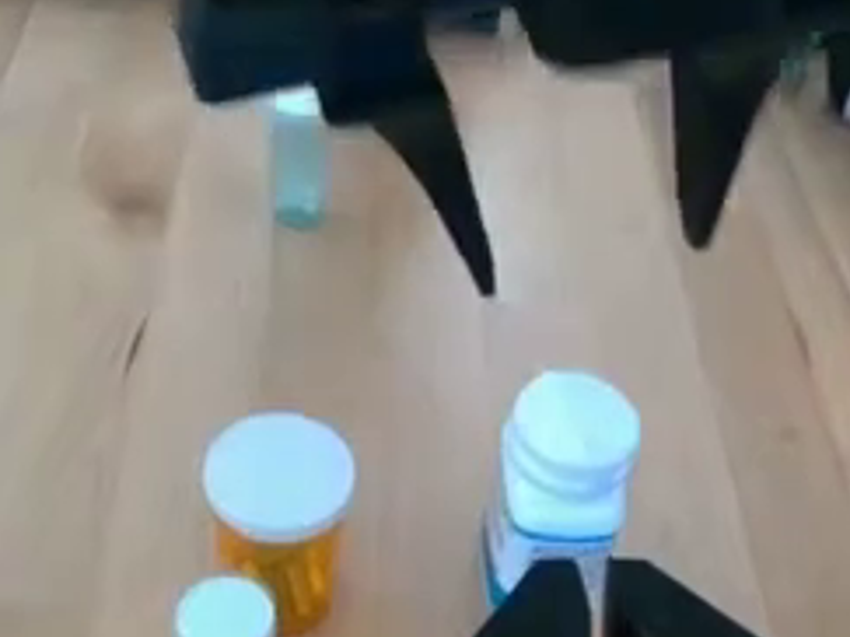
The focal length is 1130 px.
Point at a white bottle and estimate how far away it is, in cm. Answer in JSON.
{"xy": [578, 425], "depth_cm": 34.6}
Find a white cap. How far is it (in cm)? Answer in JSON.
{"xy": [281, 467], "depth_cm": 34.4}
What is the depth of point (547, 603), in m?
0.096
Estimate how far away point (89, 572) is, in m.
0.386
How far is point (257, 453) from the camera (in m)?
0.346
